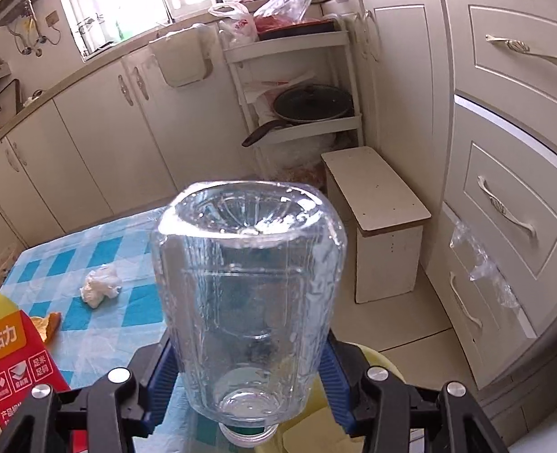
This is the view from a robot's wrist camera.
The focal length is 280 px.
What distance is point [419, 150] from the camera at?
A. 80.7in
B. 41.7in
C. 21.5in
C
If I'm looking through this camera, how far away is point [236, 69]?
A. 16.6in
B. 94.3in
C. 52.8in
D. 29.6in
D
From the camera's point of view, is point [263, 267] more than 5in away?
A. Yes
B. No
B
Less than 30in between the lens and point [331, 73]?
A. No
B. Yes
A
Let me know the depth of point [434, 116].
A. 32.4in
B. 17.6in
B
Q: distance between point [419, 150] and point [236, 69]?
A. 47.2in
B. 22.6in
B
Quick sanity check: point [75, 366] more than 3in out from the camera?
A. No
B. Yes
B
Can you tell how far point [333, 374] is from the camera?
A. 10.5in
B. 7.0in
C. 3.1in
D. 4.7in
C
